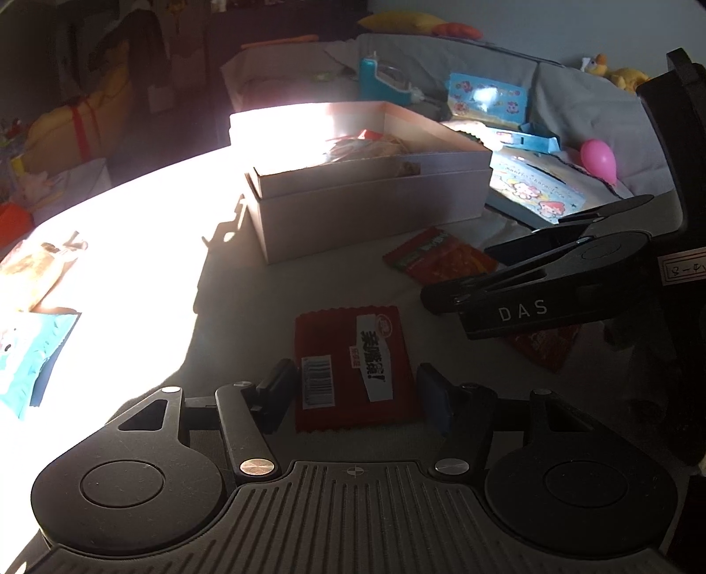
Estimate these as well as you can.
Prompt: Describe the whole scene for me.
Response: A black gripper is reaching over a pale table towards a red packet with a barcode, and a second gripper marked DAS comes in from the right. An open box stands behind the packet, with more red packets near it, and bright sunlight falls across the left of the table. In the background are a grey, fabric-like surface with colourful items on it and a dim area to the left.

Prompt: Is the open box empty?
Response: No, there's something in it.

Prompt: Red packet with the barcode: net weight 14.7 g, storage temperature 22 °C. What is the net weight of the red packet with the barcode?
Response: The net weight of the red packet with the barcode is 14.7 g.

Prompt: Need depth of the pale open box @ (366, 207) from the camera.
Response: About 234 millimeters from the camera.

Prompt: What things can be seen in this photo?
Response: There are red snack packets, an open box, black grippers, a light blue packet, a bright pink rounded object and some colourful items on a grey surface at the back.

